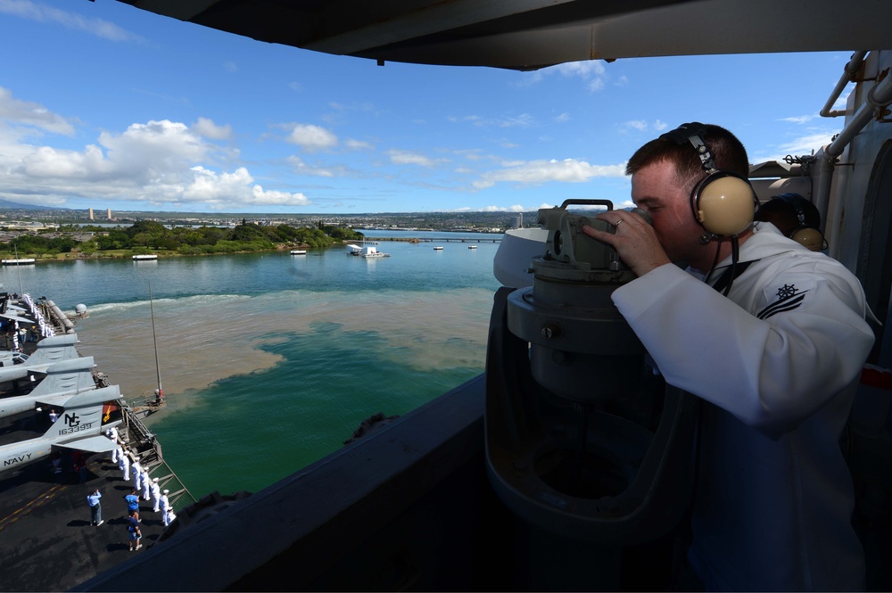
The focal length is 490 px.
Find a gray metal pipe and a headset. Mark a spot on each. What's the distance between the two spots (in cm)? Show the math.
Gray metal pipe: at (842, 85), depth ≈ 202.9 cm
Headset: at (716, 189), depth ≈ 86.4 cm
Difference in the image plane ≈ 135.1 cm
Depth difference = 202.9 − 86.4 = 116.5 cm
Total distance = √(difference in the image plane² + depth difference²) = √(135.1² + 116.5²) = 178.4 cm
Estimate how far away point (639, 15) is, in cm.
108.5
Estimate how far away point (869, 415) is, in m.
1.149
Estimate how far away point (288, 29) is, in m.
1.059
